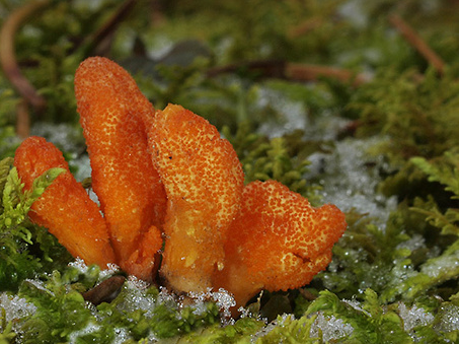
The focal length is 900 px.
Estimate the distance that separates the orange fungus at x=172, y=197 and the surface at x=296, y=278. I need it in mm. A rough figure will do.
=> 11 mm.
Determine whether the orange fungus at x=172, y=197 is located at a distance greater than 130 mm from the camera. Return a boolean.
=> False
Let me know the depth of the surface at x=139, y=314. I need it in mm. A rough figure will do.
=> 65 mm.
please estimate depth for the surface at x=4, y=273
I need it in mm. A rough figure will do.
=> 68 mm.
